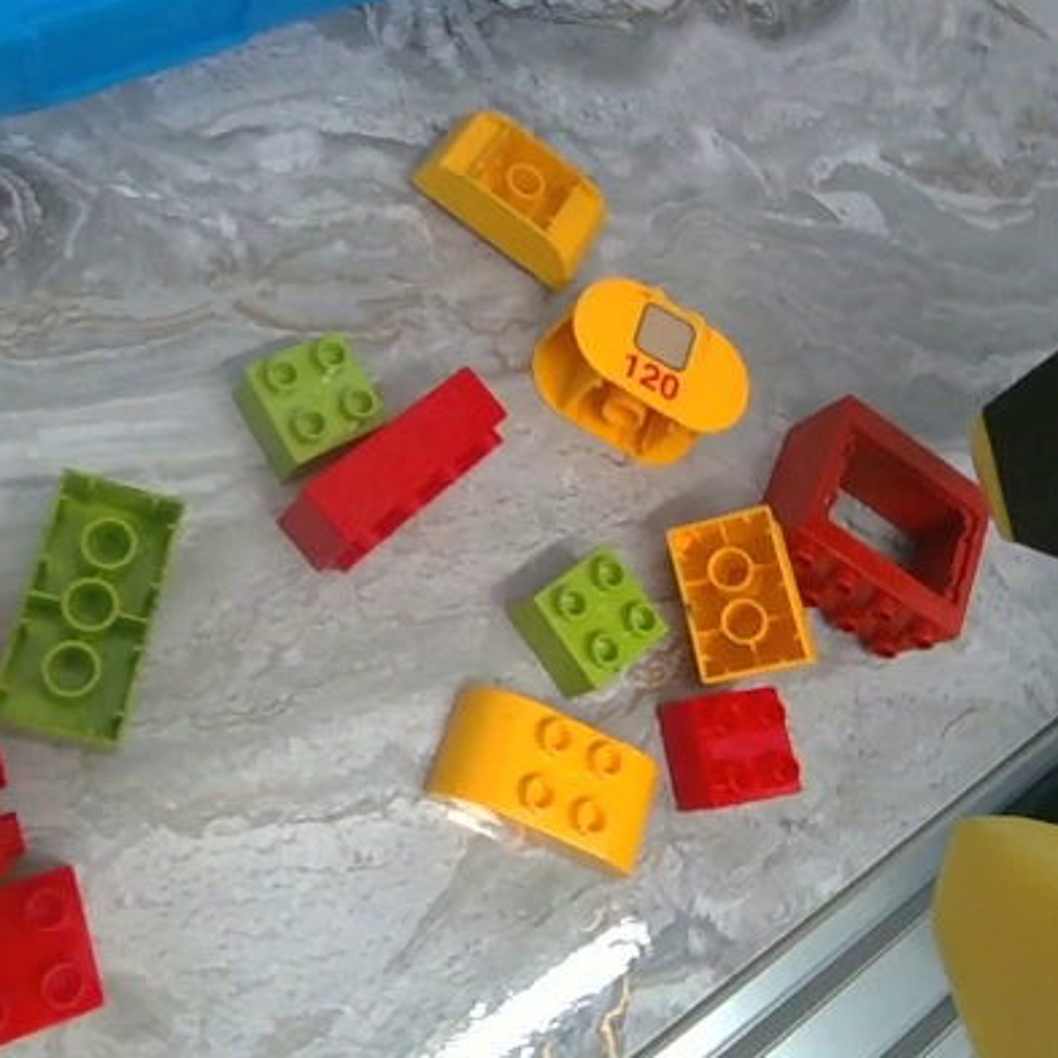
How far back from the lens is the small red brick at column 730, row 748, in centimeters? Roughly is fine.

31 cm.

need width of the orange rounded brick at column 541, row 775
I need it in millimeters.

32 mm.

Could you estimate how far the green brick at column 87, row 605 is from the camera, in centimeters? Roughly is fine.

26 cm.

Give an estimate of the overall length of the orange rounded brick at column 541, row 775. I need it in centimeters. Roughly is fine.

6 cm.

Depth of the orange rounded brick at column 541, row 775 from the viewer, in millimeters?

280 mm.

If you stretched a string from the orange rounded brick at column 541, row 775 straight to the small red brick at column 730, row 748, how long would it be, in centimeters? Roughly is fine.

6 cm.

